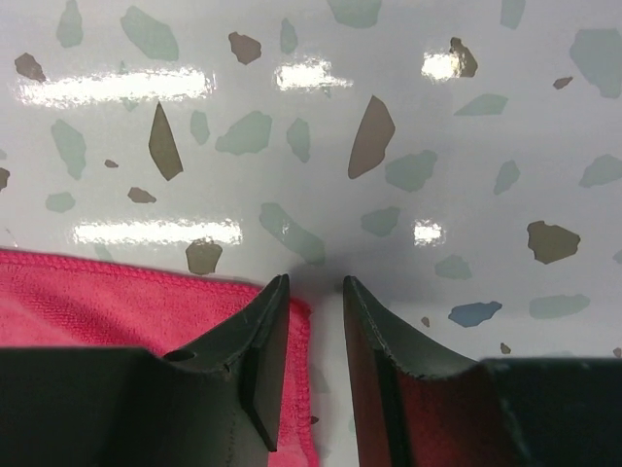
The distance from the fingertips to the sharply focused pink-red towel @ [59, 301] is 11.5 centimeters.
